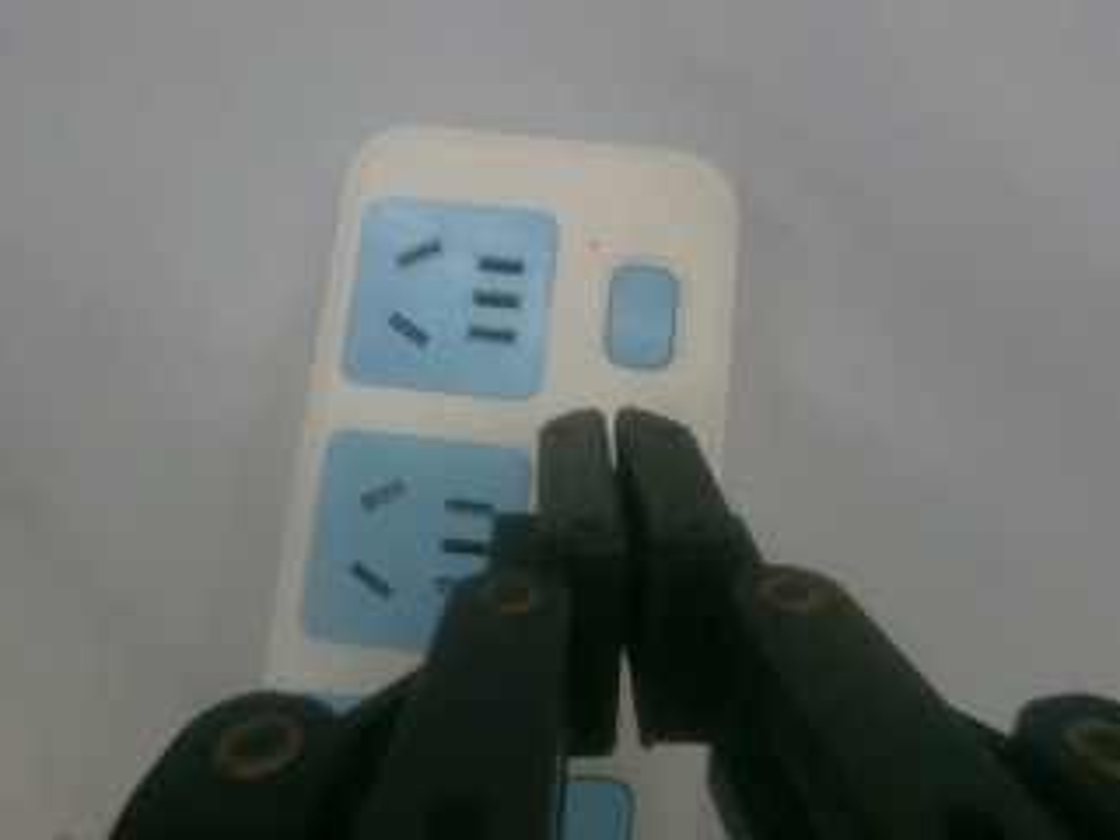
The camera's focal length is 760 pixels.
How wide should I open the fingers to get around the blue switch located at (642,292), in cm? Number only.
1.1
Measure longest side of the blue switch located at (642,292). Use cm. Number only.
1.8
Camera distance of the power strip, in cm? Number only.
13.1
